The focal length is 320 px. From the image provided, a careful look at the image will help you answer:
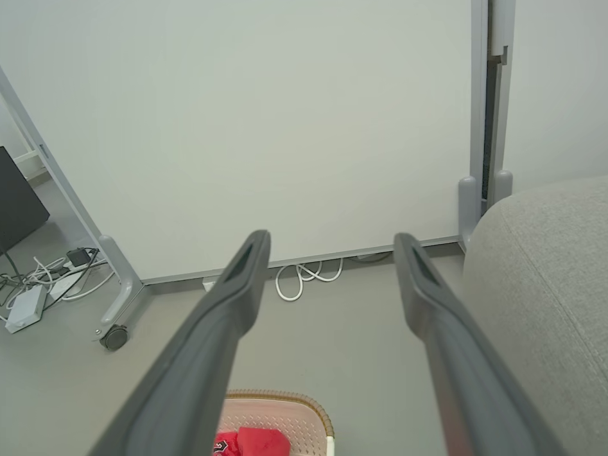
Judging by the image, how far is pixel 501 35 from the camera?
529 mm

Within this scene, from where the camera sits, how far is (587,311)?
0.23 meters

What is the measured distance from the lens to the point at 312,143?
2.251ft

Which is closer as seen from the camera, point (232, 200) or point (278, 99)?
point (278, 99)

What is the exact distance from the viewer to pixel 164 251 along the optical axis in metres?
0.90

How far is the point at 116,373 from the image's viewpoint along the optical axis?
0.79 metres

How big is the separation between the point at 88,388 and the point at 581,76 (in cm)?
126.7

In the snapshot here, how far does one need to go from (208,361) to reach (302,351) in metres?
0.68

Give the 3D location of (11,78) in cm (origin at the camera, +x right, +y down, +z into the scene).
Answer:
(-62.3, -31.9, 68.6)

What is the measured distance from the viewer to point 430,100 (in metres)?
0.61

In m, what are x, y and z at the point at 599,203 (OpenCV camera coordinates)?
(0.340, -0.028, 0.321)

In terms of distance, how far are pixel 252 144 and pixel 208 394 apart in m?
0.68

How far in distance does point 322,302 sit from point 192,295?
0.41 metres

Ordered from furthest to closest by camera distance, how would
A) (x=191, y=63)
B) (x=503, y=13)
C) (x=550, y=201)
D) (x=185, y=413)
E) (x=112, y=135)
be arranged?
(x=112, y=135)
(x=191, y=63)
(x=503, y=13)
(x=550, y=201)
(x=185, y=413)

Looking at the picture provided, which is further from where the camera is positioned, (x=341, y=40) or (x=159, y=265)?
(x=159, y=265)

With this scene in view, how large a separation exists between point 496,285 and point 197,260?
2.505 feet

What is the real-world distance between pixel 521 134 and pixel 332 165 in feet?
1.35

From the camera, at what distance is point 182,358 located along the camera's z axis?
66 millimetres

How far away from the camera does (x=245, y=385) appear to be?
0.67 m

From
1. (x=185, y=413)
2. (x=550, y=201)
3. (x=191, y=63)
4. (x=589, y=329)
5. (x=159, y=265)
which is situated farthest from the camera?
(x=159, y=265)

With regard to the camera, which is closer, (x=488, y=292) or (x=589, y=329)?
(x=589, y=329)

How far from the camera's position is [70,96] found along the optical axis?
694mm

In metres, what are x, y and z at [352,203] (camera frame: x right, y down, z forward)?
(0.117, -0.060, 0.753)
